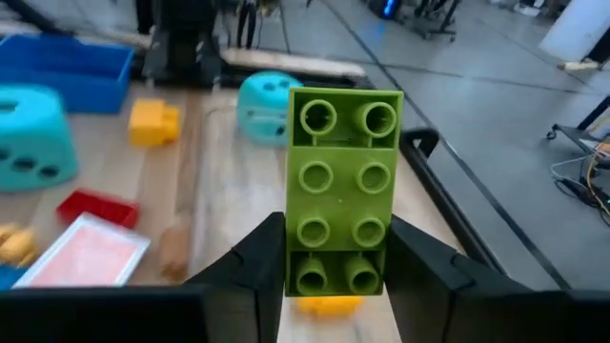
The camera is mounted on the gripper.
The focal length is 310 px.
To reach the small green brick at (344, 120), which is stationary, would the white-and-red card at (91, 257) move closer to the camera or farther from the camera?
closer

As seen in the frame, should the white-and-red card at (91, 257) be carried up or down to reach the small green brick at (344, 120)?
up

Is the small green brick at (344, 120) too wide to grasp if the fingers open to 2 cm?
yep

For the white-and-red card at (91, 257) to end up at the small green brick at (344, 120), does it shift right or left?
right

